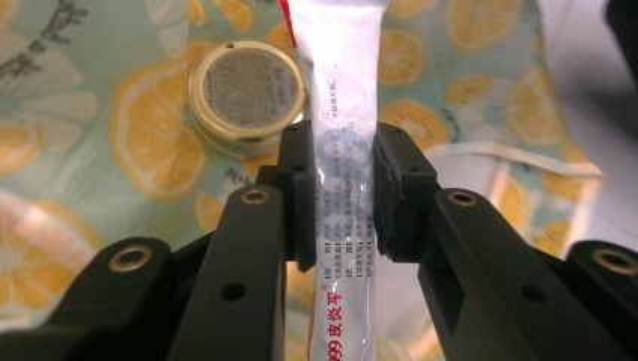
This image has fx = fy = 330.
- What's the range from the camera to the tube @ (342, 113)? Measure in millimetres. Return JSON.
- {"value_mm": 85}
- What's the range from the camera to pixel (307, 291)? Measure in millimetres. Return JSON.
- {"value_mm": 175}
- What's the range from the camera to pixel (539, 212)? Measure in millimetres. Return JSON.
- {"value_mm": 214}
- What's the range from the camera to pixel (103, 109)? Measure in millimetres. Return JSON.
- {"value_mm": 190}
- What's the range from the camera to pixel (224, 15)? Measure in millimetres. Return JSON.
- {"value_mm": 226}
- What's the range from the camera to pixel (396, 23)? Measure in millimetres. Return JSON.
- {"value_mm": 242}
